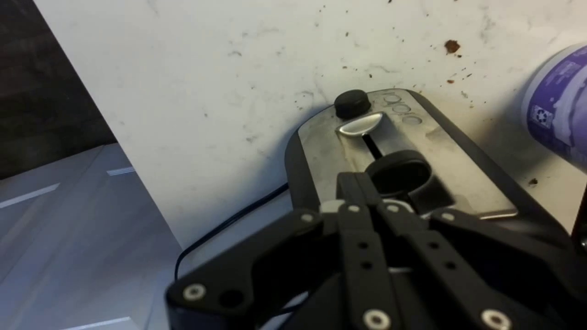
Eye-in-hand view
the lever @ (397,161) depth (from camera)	20.6 centimetres
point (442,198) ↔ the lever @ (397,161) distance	3.3 centimetres
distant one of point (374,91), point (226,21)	point (374,91)
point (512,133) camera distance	35.4 centimetres
